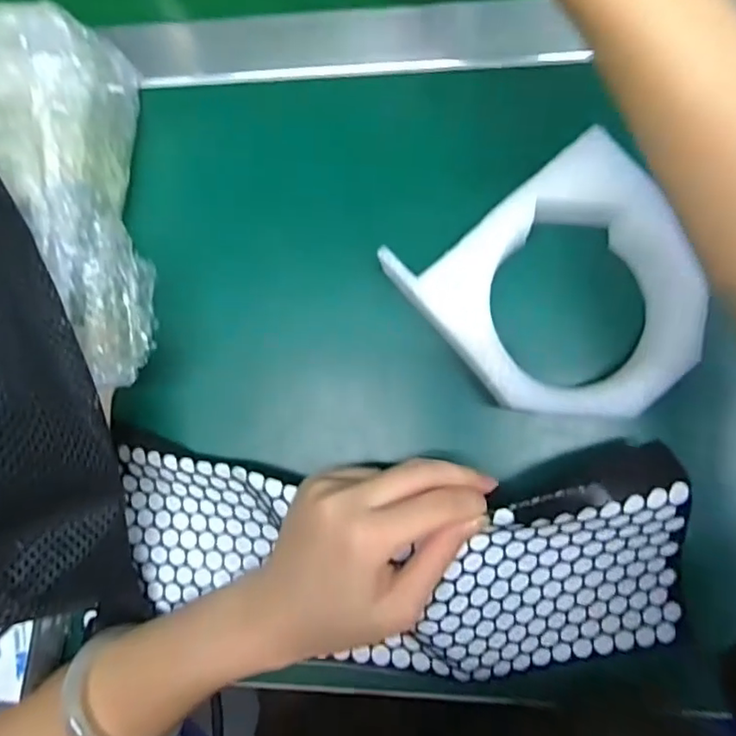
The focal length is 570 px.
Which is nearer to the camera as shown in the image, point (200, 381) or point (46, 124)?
point (46, 124)

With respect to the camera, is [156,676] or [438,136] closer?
[156,676]

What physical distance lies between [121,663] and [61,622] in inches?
2.46

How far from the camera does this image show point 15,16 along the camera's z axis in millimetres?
287

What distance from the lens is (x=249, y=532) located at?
1.023 ft

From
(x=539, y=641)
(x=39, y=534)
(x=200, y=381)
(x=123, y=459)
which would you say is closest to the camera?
(x=39, y=534)

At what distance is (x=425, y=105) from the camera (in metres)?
0.349

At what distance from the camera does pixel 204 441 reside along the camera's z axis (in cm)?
34.8

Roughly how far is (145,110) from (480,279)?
0.750ft

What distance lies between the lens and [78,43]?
290mm

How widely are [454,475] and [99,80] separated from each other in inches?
10.91

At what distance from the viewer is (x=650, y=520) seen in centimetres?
26.1

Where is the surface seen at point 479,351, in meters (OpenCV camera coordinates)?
(0.054, -0.008, 0.276)

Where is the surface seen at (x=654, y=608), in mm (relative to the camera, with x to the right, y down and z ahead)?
(145, 122, 287)

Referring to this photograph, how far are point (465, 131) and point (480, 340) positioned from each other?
5.95 inches

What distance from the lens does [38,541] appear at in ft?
0.833

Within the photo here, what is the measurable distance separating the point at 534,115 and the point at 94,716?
0.388 meters

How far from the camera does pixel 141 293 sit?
0.279 meters

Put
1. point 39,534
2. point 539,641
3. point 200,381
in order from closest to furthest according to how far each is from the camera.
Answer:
point 39,534
point 539,641
point 200,381

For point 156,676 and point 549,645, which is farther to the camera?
point 549,645

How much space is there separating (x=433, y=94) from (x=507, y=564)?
10.78 inches

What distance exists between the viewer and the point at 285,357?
0.373 metres

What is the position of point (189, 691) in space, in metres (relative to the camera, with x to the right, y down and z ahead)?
(-0.080, 0.145, 0.254)
